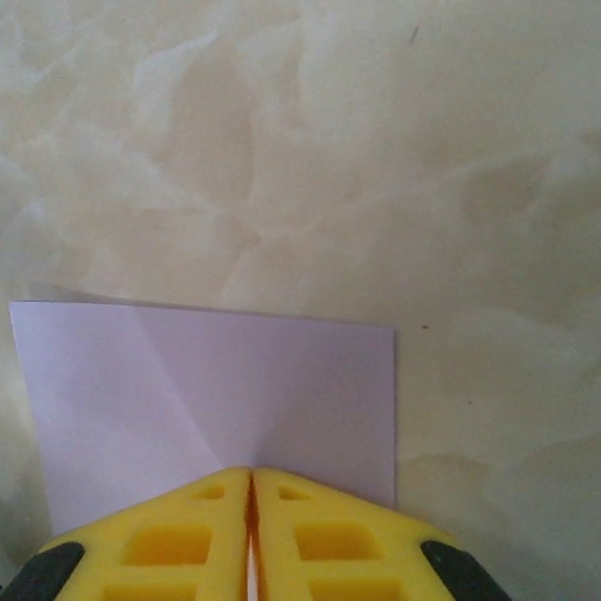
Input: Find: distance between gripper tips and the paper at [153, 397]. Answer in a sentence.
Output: Distance from the claw tips to the paper is estimated at 3.1 cm.
